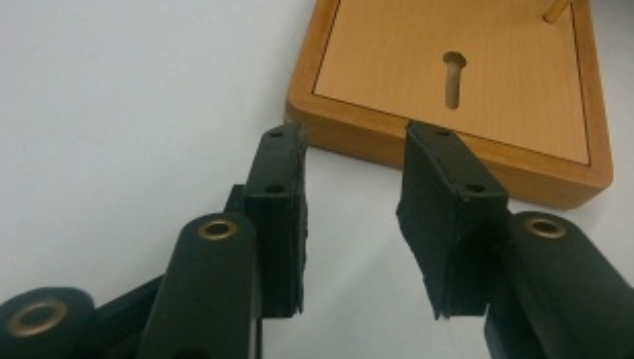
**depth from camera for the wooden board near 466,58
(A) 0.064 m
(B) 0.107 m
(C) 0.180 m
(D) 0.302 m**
C

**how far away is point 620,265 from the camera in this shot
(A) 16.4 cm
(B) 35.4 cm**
A

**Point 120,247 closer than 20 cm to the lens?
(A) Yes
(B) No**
A

